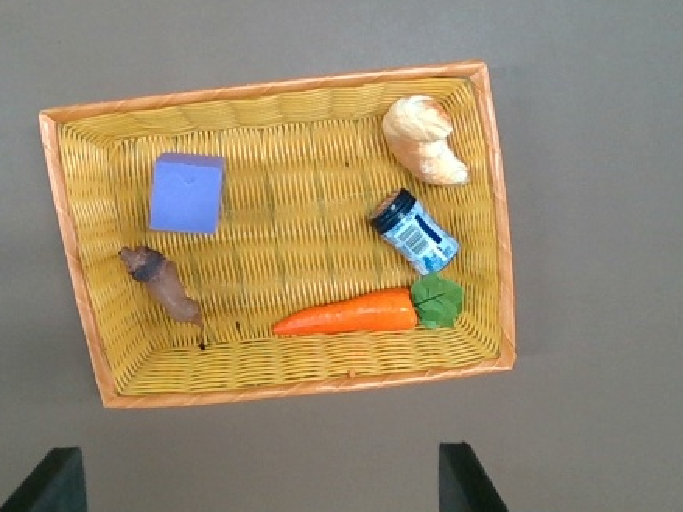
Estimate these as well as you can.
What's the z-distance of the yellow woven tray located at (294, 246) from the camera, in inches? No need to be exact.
Roughly 24in.
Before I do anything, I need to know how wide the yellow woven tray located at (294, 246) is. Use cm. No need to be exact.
Roughly 39cm.
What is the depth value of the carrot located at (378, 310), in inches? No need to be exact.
Roughly 23in.
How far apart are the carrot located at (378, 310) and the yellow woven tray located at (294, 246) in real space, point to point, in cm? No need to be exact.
Roughly 10cm.
